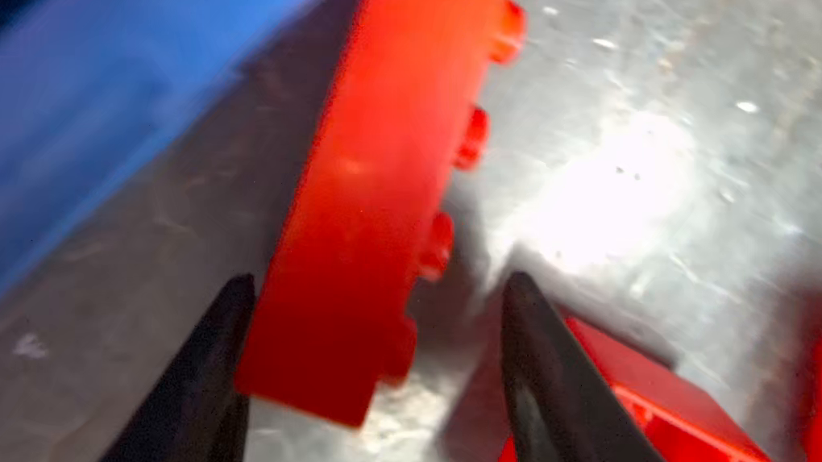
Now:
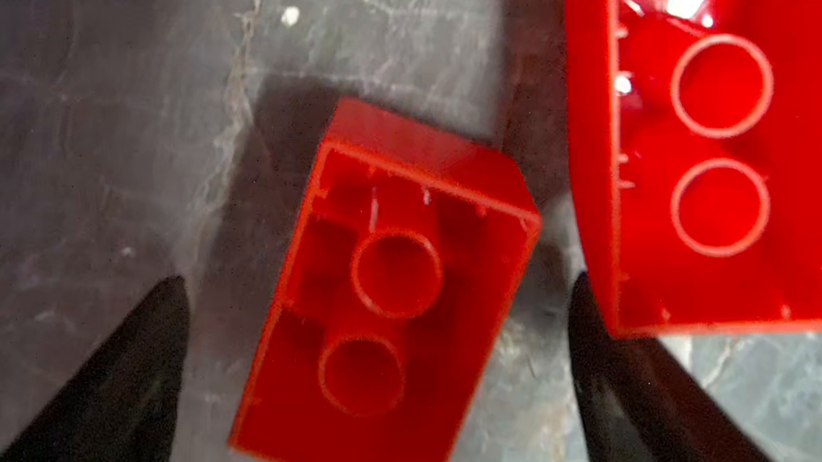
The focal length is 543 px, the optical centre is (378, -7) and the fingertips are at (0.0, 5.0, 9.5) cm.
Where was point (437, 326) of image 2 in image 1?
out of view
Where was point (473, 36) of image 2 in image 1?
[747, 326]
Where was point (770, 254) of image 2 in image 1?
out of view
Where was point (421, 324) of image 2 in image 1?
out of view
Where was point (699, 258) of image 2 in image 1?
out of view
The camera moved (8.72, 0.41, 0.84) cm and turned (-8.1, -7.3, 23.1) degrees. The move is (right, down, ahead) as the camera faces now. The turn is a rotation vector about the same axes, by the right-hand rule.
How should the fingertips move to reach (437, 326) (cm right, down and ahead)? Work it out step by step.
Match in image 1: out of view, so can't triangulate
Depth ≈ 8.3 cm
Right of the camera ≈ 0.9 cm
Down from the camera ≈ 4.8 cm
Offset = (right, down, depth) - fingertips = (0.9, 4.8, 8.3) - (0.0, 5.0, 9.5) = (0.9, -0.2, -1.2) cm
Between the fingers? yes
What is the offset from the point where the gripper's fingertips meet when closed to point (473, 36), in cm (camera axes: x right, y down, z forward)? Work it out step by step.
Match in image 1: (747, 326)
Lens distortion: small
With the camera's turn undone = (747, 326) rotated by (8.1, 7.3, -23.1) degrees = (928, 72)
Disparity in x = 928 - 473 = 455 px
Pixels from centre = 928 - 378 = 550 px
Depth = (focal length * move right - pixels from centre * move ahead) / disparity = (543 * 8.72 - 550 * 0.84) / 455 = (4734.96 - 462) / 455 = 4272.96 / 455 = 9.4 cm
Right of the camera = (x - centre x) * depth / focal length = (473 - 378) * 9.4 / 543 = 1.6 cm
Down from the camera = (y - centre y) * depth / focal length = (36 - (-7)) * 9.4 / 543 = 0.7 cm
Offset = (right, down, depth) - fingertips = (1.6, 0.7, 9.4) - (0.0, 5.0, 9.5) = (1.6, -4.3, -0.1) cm
Between the fingers? no
